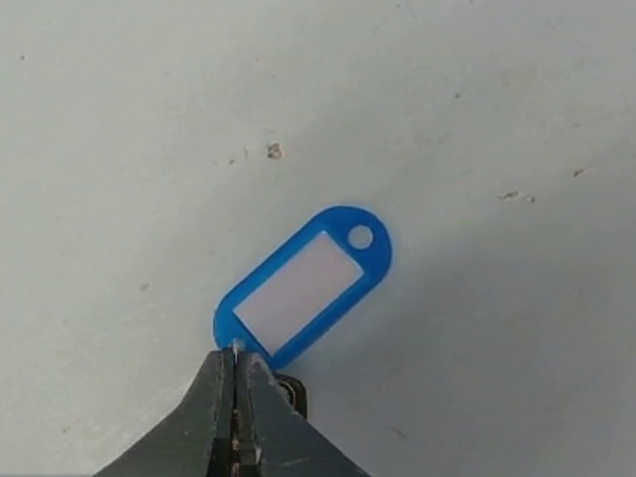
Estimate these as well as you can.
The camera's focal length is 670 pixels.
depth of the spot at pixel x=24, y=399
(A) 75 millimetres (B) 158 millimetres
B
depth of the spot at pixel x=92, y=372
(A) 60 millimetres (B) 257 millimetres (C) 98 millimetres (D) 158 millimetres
D
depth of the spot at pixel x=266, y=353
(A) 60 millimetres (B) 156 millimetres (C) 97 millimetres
B
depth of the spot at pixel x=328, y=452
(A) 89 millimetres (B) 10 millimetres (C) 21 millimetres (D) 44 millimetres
A
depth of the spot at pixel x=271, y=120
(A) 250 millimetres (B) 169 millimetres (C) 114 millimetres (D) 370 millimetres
B
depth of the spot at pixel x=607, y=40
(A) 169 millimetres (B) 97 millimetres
A
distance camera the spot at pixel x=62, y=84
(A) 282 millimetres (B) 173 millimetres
B
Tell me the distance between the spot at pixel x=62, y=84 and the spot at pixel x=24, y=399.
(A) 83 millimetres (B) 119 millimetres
A
